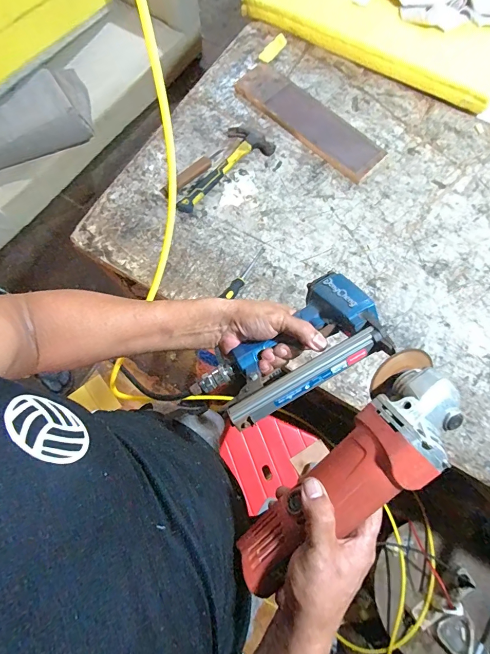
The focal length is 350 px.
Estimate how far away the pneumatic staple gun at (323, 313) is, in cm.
40.4
